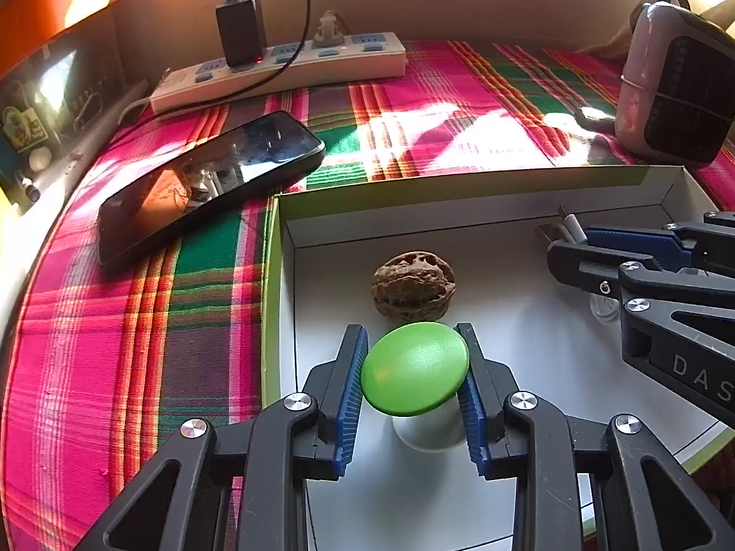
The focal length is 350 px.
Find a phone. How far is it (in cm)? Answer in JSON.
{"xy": [260, 157], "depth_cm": 19.9}
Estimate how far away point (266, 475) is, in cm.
5.3
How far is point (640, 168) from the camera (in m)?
0.165
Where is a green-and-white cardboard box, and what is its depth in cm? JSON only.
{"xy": [409, 521], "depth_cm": 9.2}
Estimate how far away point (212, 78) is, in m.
0.261
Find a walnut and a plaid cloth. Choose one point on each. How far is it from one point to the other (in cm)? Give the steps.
Walnut: pixel (412, 288), depth ≈ 12.6 cm
Plaid cloth: pixel (116, 360), depth ≈ 12.0 cm
Gap in the image plane ≈ 15.0 cm
Depth gap = 12.6 − 12.0 = 0.6 cm
Total distance = √(gap in the image plane² + depth gap²) = √(15.0² + 0.6²) = 15.0 cm
